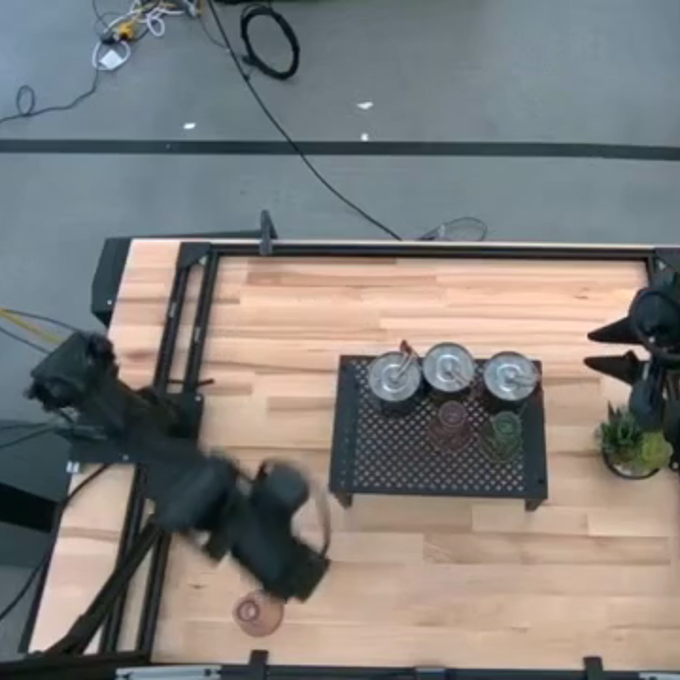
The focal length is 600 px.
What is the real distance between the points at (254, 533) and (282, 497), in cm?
11.8
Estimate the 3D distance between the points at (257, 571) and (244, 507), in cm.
5.9
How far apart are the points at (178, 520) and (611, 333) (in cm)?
48.5
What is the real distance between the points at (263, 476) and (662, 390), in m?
0.443
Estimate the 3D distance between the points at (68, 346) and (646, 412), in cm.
61.7
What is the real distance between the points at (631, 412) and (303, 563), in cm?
34.9
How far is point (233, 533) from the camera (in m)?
0.557
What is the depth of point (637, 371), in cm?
62.0
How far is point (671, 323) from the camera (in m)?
0.568
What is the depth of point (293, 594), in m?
0.638
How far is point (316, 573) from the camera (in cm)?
65.0
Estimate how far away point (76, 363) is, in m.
0.597
